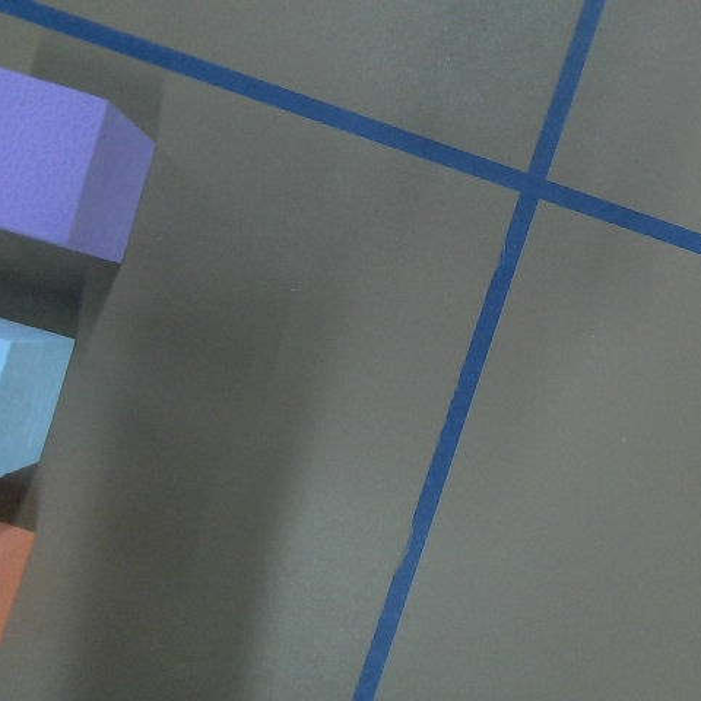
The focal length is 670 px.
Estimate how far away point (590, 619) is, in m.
0.347
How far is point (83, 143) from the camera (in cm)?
26.7
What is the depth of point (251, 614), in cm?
33.4
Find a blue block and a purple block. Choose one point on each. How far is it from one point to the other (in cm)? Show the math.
Blue block: at (8, 365), depth ~ 27.3 cm
Purple block: at (50, 164), depth ~ 26.6 cm
Difference in the image plane ~ 8.3 cm
Depth difference = 27.3 - 26.6 = 0.7 cm
Straight-line distance = sqrt(difference in the image plane**2 + depth difference**2) = sqrt(8.3**2 + 0.7**2) = 8.3 cm
